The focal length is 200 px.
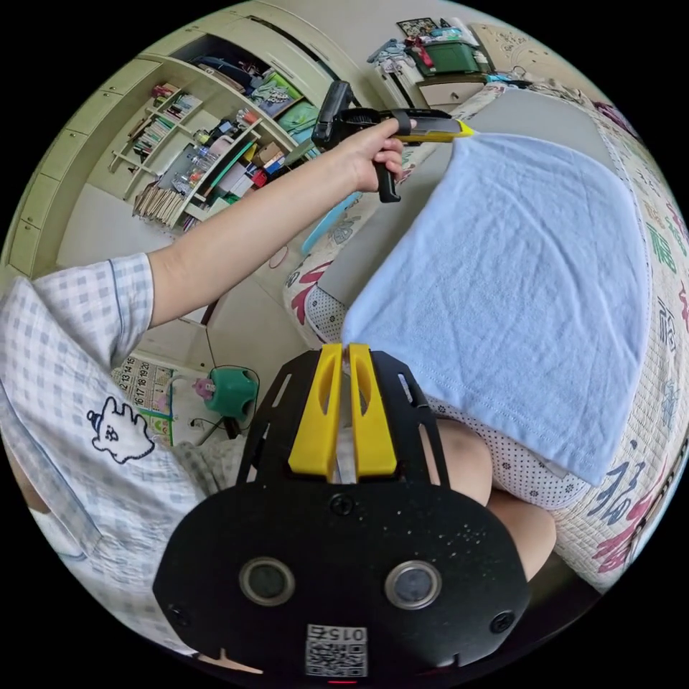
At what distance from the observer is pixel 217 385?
4.740 ft

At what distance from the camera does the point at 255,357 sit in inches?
70.06

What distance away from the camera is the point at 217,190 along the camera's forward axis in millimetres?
1478

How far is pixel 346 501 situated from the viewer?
0.153ft

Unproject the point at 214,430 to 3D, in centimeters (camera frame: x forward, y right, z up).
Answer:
(160.6, -125.8, -74.6)

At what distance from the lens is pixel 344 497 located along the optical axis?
0.047 m

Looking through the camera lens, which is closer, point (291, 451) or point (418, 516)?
point (418, 516)

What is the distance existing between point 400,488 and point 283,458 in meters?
0.039

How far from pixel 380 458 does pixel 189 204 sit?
7.802 ft

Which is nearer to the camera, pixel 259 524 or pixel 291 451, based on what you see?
pixel 259 524

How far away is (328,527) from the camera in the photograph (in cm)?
4.0

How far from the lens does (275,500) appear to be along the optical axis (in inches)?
1.77

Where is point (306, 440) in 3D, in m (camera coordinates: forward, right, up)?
(0.068, -0.015, -0.032)

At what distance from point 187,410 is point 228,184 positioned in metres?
2.360

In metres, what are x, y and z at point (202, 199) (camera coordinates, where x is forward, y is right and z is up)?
(1.295, -1.361, 1.429)

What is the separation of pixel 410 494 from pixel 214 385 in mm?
1813

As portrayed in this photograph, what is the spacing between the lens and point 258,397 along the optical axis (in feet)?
5.457

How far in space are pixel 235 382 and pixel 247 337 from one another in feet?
1.778

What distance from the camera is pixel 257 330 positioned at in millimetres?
1844
